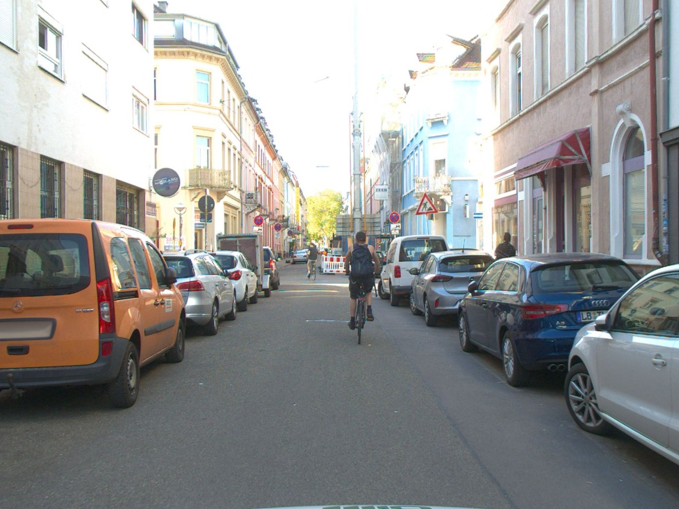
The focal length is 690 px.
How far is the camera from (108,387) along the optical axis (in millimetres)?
6567

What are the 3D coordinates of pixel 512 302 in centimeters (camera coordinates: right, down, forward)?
(200, 53, 795)

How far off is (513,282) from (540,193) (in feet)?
38.0

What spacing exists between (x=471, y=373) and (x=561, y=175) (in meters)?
10.6

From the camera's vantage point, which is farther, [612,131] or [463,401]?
[612,131]

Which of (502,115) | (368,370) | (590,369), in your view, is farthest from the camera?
(502,115)

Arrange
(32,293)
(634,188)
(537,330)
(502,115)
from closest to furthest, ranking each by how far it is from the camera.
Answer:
1. (32,293)
2. (537,330)
3. (634,188)
4. (502,115)

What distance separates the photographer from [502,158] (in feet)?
74.0

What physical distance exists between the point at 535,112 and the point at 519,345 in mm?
12818

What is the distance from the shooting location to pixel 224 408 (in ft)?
22.4

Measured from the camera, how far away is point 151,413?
6650 mm

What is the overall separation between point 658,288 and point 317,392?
3.85 metres

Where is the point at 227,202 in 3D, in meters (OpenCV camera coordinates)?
(-6.73, -2.99, 41.46)

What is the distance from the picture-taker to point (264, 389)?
7.58 metres

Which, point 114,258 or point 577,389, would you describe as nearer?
point 577,389

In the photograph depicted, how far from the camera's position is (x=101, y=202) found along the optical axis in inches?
737

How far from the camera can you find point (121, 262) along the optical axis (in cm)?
675

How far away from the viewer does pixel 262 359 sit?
31.9 feet

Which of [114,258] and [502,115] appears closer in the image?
[114,258]

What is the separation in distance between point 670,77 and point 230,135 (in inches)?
1399

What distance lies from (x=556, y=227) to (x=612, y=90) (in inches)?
182

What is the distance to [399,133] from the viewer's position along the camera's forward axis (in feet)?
165

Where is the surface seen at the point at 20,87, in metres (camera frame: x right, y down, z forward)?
(-6.38, -3.19, 13.73)
